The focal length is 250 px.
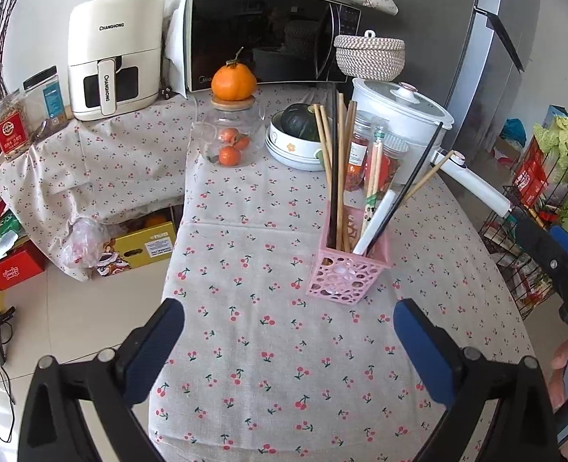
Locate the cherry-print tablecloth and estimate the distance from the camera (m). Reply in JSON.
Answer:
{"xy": [282, 365], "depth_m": 0.247}

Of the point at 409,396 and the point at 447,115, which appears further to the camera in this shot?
the point at 447,115

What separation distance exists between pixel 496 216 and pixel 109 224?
3.391ft

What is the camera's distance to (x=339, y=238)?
27.6cm

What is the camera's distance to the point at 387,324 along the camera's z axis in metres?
0.290

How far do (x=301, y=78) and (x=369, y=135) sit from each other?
0.311 meters

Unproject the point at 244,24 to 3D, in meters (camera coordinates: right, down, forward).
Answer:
(-0.083, -0.428, 0.383)

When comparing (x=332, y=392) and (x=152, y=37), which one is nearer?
(x=332, y=392)

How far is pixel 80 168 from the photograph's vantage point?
0.406 metres

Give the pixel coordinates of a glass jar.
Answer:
[229, 137]

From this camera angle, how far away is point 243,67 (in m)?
0.364

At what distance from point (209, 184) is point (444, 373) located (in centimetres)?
43.1

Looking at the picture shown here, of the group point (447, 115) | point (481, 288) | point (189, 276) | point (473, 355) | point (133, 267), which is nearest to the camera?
point (473, 355)

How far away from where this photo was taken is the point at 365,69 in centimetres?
43.5

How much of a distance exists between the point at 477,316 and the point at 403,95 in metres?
0.440

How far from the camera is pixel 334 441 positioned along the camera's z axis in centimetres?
18.7

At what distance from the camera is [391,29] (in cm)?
55.1

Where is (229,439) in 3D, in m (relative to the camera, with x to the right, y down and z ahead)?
(-0.056, 0.207, 0.180)

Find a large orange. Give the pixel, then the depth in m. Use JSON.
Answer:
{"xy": [233, 82], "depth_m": 0.365}

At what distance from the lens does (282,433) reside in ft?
0.628
